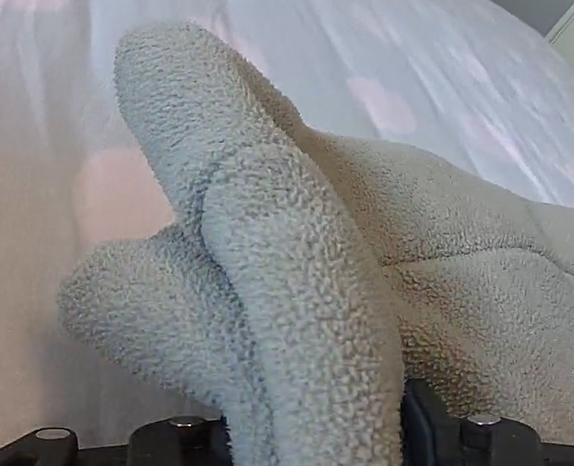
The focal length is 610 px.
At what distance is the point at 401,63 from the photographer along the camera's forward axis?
57.9 centimetres

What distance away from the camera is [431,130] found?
19.80 inches

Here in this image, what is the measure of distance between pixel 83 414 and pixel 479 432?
0.13m

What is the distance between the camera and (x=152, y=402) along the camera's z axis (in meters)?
0.19

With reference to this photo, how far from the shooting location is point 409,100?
0.52 metres

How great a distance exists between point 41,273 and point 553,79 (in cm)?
97.1

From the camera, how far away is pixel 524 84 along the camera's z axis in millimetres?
793

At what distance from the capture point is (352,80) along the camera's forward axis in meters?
0.48

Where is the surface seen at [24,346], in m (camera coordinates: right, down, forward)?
(-0.086, 0.036, 0.185)

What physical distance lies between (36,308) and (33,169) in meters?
0.07

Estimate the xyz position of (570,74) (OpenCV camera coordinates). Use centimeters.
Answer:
(56.9, -33.1, 112.9)

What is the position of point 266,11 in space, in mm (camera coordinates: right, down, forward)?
(-19, -183, 486)

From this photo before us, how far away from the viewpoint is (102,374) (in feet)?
0.64

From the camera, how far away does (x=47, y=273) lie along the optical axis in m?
0.21

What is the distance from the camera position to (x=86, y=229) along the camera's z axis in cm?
23.3
